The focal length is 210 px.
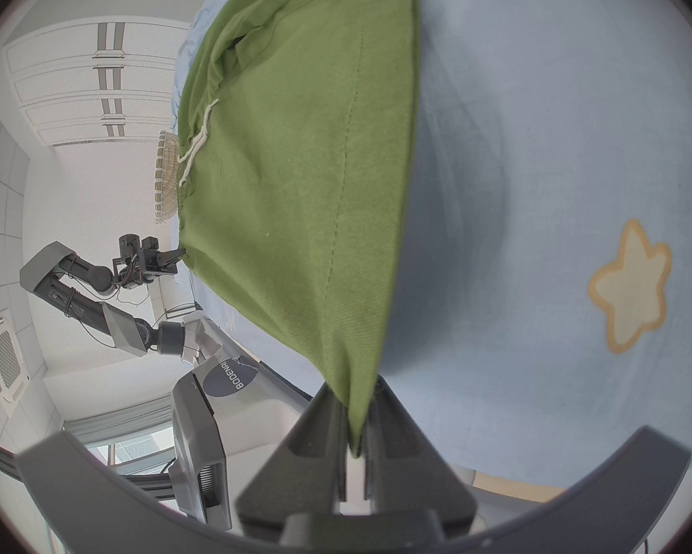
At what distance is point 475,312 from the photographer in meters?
0.066

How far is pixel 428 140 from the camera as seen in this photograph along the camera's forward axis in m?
0.066

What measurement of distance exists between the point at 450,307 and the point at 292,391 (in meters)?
0.197

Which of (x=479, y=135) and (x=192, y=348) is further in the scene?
(x=192, y=348)

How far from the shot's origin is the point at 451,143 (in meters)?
0.061

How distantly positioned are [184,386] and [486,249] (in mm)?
336

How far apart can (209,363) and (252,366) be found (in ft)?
0.265

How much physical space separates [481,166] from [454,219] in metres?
0.020

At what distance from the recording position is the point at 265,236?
14.7cm

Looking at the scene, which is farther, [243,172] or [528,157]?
[243,172]

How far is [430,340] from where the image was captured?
0.263ft

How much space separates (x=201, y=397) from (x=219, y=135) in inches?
11.84

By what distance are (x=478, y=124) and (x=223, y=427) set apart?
0.281 meters

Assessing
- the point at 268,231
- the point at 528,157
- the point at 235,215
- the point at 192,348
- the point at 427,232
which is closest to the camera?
the point at 528,157

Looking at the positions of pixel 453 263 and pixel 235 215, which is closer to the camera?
pixel 453 263

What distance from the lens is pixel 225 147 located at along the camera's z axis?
0.581 ft

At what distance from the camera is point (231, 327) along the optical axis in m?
0.261

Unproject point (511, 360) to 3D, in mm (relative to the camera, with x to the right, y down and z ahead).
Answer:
(58, 30, 59)

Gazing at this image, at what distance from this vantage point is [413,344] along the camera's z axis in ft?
0.281

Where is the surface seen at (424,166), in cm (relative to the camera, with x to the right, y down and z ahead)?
(2.9, -4.1, 6.9)

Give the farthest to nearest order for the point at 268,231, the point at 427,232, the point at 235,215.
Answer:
1. the point at 235,215
2. the point at 268,231
3. the point at 427,232

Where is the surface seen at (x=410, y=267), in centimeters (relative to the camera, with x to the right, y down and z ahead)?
(2.6, -0.4, 8.1)

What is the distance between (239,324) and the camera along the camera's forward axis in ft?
0.779
